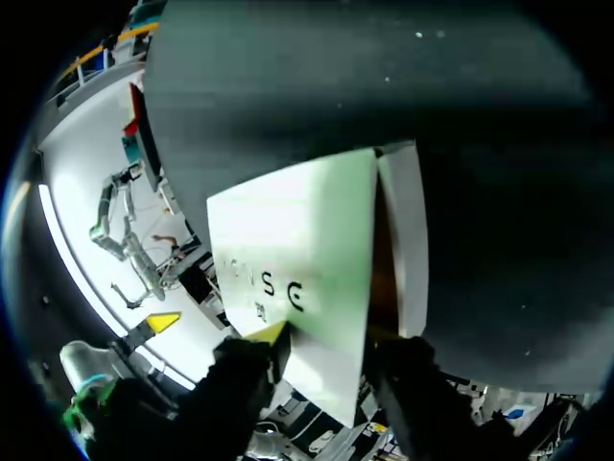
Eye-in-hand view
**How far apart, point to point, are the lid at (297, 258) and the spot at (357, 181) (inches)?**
2.0 inches

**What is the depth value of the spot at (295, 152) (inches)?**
5.1 inches

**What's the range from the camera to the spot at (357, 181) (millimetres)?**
68 millimetres

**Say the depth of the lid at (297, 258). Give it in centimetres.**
10.0 centimetres

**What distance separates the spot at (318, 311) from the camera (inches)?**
3.7 inches

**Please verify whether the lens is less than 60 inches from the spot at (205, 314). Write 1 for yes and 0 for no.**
0

